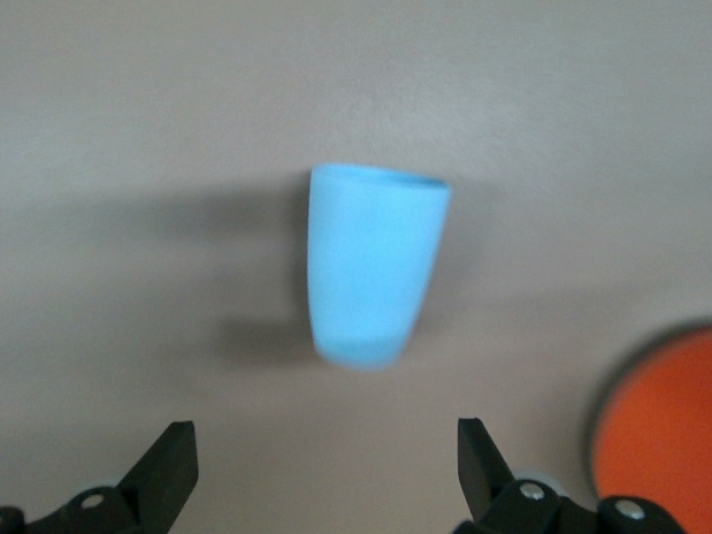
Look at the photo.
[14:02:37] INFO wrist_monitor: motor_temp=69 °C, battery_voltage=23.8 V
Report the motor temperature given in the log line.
69 °C
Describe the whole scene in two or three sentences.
A light blue cup lies on a plain greyish surface, casting soft shadows mostly to its left. Part of a round orange object with a dark edge shows at the lower right. Two black gripper fingers reach in from the bottom of the slightly blurry view.
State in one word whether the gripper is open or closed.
Open
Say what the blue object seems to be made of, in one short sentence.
It seems to be made of plastic.
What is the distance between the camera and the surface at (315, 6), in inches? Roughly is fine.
10 inches.
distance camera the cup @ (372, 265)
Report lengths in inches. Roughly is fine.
9 inches.
